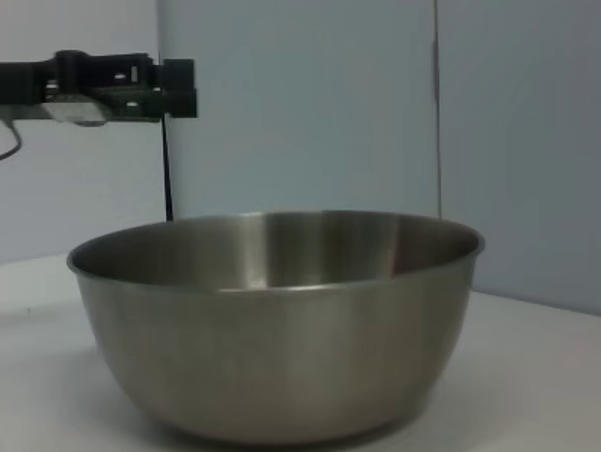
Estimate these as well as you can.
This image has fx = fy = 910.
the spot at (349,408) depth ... 42.2cm.
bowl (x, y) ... (280,322)
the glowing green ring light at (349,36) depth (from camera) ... Not in view.
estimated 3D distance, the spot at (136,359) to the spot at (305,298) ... 9.1cm.
